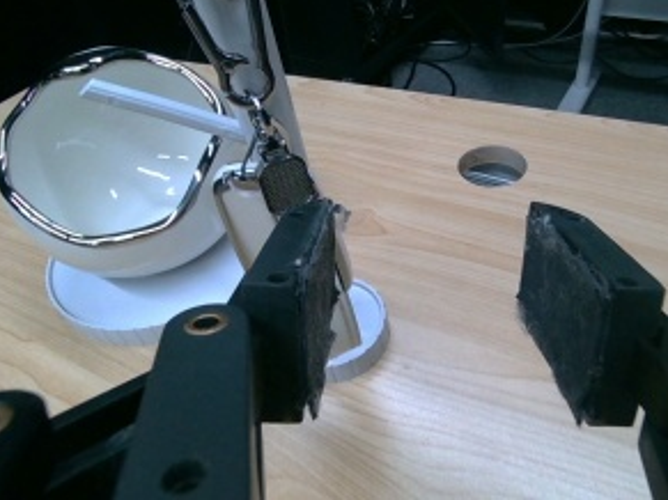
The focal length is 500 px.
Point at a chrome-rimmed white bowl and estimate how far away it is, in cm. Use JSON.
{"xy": [104, 170], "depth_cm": 31.8}
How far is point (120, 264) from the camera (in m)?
0.27
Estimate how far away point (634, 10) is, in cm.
137.1
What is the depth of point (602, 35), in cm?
179.3
